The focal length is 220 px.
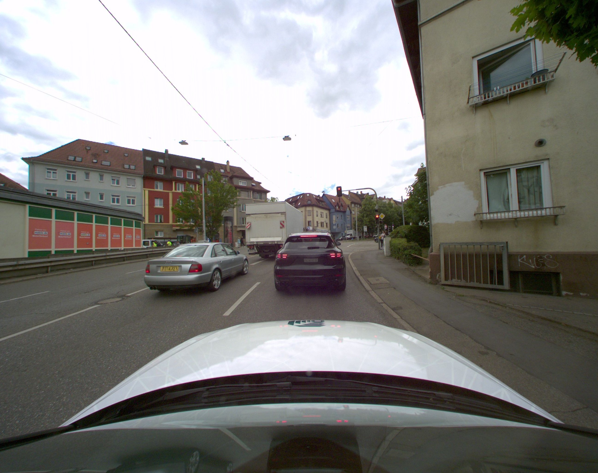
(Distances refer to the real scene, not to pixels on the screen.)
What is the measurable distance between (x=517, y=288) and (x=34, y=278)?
16.7 meters

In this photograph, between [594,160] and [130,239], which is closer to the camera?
[594,160]

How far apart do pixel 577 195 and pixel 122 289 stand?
11915 millimetres

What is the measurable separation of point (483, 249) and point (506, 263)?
0.56 m

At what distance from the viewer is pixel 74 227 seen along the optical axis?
13.2 meters

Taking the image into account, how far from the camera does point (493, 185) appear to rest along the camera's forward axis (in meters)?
5.77

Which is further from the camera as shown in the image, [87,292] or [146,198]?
[146,198]

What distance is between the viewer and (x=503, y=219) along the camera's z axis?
549 centimetres

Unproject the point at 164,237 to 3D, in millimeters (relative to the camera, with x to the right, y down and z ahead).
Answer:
(-27692, 383, 44615)

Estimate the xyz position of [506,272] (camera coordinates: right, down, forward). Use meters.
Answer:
(5.02, 0.91, 5.52)

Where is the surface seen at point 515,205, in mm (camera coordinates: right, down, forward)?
(5139, -713, 5413)

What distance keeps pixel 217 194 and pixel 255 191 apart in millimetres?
30148

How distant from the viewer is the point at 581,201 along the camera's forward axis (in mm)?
4788

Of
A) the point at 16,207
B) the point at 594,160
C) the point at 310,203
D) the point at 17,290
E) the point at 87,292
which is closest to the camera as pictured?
the point at 594,160

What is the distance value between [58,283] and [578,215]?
15483 mm

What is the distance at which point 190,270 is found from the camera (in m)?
5.75

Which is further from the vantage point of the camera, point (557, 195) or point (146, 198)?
point (146, 198)

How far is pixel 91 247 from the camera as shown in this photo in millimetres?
14233

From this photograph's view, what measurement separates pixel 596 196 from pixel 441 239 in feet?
9.54

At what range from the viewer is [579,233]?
15.7 feet

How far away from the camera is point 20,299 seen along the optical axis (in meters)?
6.12

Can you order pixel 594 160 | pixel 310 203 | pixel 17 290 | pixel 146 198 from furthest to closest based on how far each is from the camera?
1. pixel 310 203
2. pixel 146 198
3. pixel 17 290
4. pixel 594 160

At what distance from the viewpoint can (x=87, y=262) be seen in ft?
39.4
